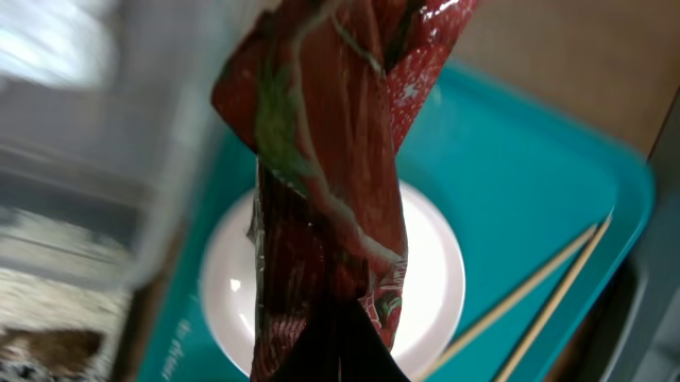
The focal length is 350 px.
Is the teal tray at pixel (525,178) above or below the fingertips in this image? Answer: above
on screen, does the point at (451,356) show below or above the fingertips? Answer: below
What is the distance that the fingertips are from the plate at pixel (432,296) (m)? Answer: 0.189
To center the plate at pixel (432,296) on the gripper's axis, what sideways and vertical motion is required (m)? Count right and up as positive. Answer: (0.071, -0.116)
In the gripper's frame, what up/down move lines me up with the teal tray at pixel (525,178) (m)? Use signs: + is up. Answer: -0.031
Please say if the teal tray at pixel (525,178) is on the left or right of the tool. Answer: right
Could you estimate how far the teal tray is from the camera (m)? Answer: 0.254
